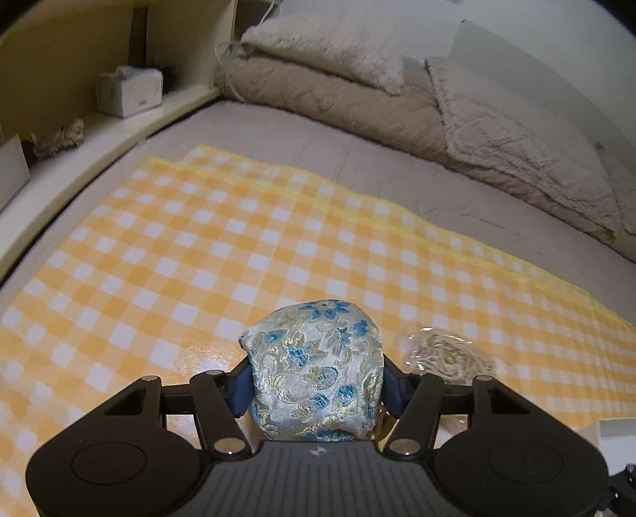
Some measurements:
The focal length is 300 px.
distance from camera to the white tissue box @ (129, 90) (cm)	34.5
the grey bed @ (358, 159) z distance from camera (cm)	47.7
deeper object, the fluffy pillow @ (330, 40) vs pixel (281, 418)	fluffy pillow @ (330, 40)
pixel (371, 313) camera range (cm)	27.4
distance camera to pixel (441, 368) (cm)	21.8
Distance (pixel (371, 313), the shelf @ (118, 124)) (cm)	49.7
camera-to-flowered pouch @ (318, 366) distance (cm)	11.9
